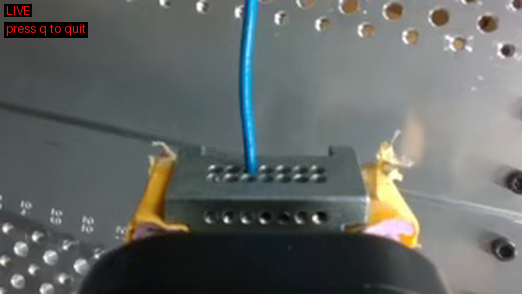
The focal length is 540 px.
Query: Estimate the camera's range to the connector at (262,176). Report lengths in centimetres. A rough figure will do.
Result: 12 cm
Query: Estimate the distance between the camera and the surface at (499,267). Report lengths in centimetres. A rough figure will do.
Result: 24 cm
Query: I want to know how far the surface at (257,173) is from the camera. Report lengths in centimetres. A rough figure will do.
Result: 12 cm
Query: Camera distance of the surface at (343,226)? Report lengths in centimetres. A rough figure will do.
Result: 12 cm
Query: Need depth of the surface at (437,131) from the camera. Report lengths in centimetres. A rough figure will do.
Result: 24 cm
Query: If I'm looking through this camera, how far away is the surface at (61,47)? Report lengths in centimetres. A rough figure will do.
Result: 29 cm
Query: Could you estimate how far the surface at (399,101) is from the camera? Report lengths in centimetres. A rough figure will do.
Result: 24 cm
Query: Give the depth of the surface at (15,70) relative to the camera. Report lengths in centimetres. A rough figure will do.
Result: 30 cm
